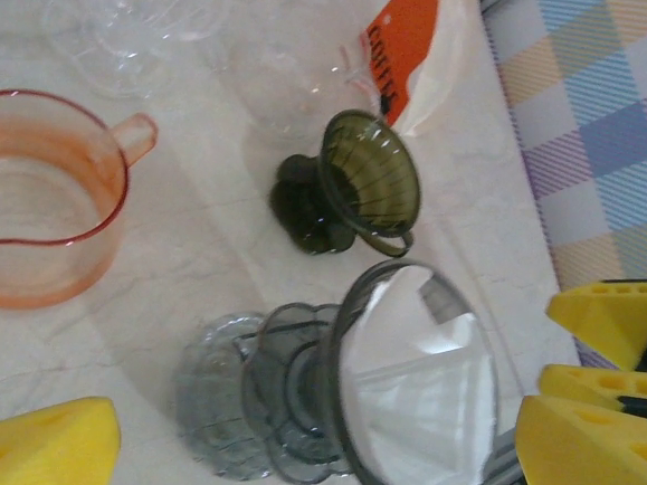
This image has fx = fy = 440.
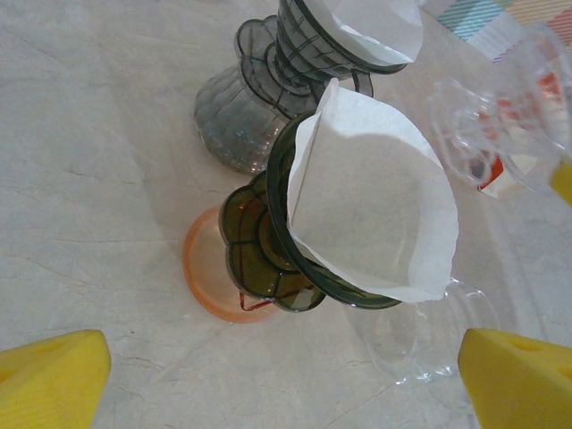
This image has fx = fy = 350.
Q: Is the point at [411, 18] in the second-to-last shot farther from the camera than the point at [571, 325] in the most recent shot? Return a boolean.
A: false
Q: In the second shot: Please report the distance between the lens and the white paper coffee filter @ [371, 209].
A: 21.0 centimetres
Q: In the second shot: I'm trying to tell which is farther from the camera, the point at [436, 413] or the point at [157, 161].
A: the point at [436, 413]
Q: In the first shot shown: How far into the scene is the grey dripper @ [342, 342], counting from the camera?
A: 15.8 centimetres
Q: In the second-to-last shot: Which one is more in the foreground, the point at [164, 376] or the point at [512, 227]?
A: the point at [164, 376]
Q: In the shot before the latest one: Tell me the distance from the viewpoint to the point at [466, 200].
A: 58.0 centimetres
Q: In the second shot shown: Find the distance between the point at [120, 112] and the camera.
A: 29.7 centimetres
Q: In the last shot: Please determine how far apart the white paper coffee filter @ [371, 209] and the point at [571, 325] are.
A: 59.5 centimetres
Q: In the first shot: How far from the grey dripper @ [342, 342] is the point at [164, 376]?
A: 17.1 centimetres
